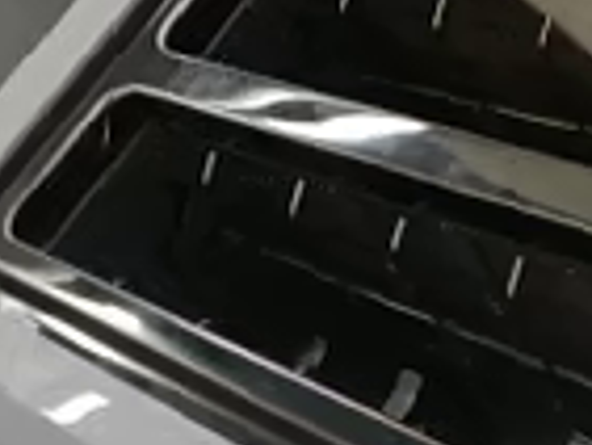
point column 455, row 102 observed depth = 0.244 m
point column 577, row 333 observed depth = 0.185 m
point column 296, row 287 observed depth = 0.231 m
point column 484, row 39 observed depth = 0.235 m
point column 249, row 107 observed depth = 0.229 m
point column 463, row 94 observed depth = 0.243 m
